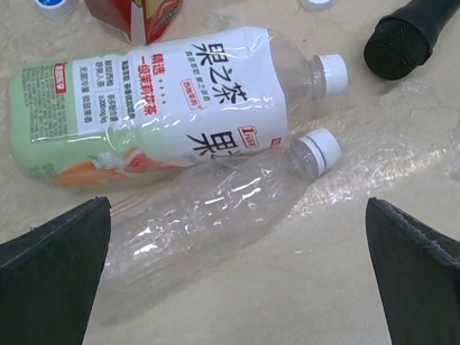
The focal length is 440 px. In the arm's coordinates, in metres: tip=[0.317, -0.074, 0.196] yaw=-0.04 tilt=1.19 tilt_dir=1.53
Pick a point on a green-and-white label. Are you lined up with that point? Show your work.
Green-and-white label: at (154, 102)
Spot straight below the gripper: (242, 251)
Offset right in the image ≈ -0.055 m
Offset up in the image ≈ 0.083 m
Image right, in the arm's axes = (cos(yaw), sin(yaw)) = (cos(-0.04), sin(-0.04)) = (0.999, -0.040)
Image up, in the arm's axes = (-sin(yaw), cos(yaw)) = (0.040, 0.999)
Move = offset right · image right + offset up · image up = -0.055 · (0.999, -0.040) + 0.083 · (0.040, 0.999) = (-0.052, 0.085) m
New position = tip + move = (0.317, -0.074) + (-0.052, 0.085) = (0.265, 0.011) m
Length of the move = √((-0.052)² + 0.085²) = 0.100 m
Lined up (within 0.02 m)? 0.100 ≥ 0.02, so no
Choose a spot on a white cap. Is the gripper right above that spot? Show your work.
White cap: at (332, 71)
Spot straight below the gripper: (242, 251)
Offset right in the image ≈ 0.061 m
Offset up in the image ≈ 0.121 m
Image right, in the arm's axes = (cos(yaw), sin(yaw)) = (cos(-0.04), sin(-0.04)) = (0.999, -0.040)
Image up, in the arm's axes = (-sin(yaw), cos(yaw)) = (0.040, 0.999)
Move = offset right · image right + offset up · image up = 0.061 · (0.999, -0.040) + 0.121 · (0.040, 0.999) = (0.066, 0.118) m
New position = tip + move = (0.317, -0.074) + (0.066, 0.118) = (0.383, 0.044) m
Length of the move = √(0.066² + 0.118²) = 0.135 m
Lined up (within 0.02 m)? 0.135 ≥ 0.02, so no
